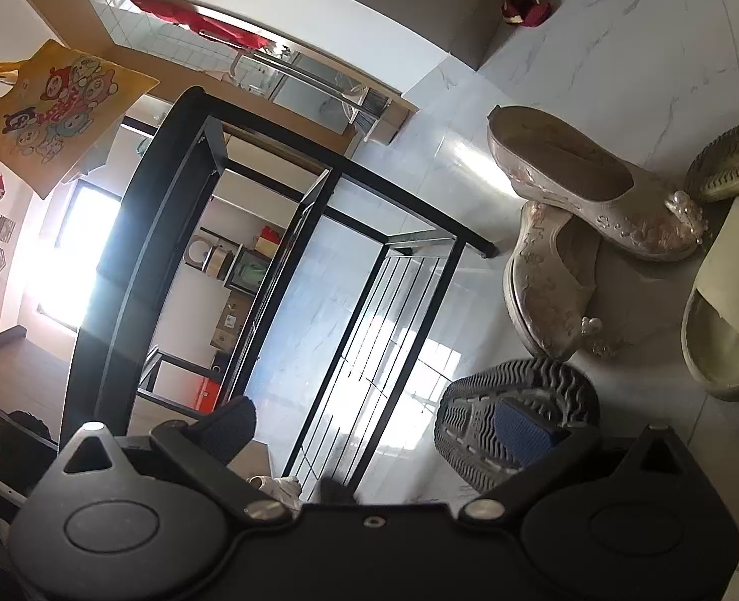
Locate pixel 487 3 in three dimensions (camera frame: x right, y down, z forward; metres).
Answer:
(0.358, -0.937, 0.863)

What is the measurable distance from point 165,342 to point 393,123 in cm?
271.7

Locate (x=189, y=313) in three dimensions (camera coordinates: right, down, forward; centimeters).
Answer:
(-159.6, 9.7, 307.3)

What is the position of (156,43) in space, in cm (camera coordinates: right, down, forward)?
(-194.4, -237.4, 241.3)

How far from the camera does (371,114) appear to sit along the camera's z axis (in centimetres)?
139.2

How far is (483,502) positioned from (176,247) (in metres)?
0.706

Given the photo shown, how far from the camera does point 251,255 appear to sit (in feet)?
10.133

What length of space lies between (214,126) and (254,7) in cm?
90.4

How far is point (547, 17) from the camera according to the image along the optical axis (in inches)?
24.40

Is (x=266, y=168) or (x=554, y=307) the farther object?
(x=266, y=168)

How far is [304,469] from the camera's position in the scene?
79.7 centimetres

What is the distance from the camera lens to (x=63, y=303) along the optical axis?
2821 millimetres

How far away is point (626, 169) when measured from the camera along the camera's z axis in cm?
26.4

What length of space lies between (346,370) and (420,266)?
28.8 centimetres

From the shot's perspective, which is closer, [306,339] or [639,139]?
[639,139]

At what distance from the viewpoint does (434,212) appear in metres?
0.494

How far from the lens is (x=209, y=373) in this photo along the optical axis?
8.579 feet

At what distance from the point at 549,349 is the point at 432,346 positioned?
28.7 cm

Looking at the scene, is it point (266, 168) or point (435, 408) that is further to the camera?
point (266, 168)

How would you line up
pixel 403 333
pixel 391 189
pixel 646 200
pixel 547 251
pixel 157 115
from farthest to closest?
pixel 157 115 → pixel 403 333 → pixel 391 189 → pixel 547 251 → pixel 646 200

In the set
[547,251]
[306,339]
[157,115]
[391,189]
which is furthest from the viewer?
[157,115]

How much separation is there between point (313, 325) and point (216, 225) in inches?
89.15

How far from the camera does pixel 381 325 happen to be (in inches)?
29.73
